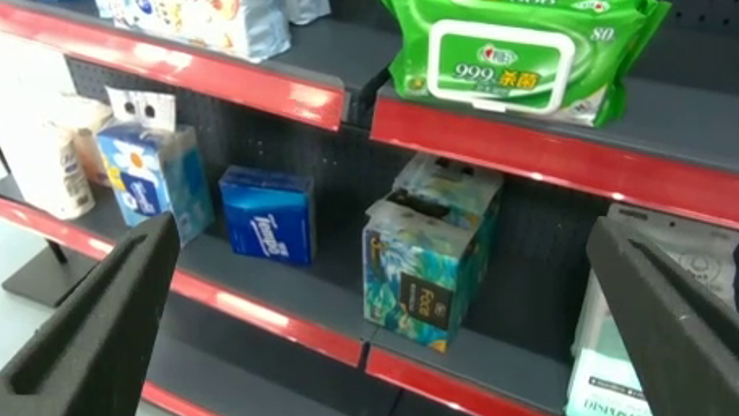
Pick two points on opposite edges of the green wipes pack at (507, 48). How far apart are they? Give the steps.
Real size ≈ 19.1 cm
Edge pixels: (401, 41), (636, 57)
Apparent size = √((636 − 401)² + (57 − 41)²) = 236 px
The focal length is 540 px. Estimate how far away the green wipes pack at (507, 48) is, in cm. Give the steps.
Distance from the camera = focal length × real size / apparent size = 540 × 19.1 / 236 = 43.7 cm
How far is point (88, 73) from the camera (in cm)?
114.4
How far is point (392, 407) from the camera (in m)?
1.16
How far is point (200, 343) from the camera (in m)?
1.33
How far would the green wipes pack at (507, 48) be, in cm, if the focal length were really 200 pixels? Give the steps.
Distance from the camera = focal length × real size / apparent size = 200 × 19.1 / 236 = 16.2 cm
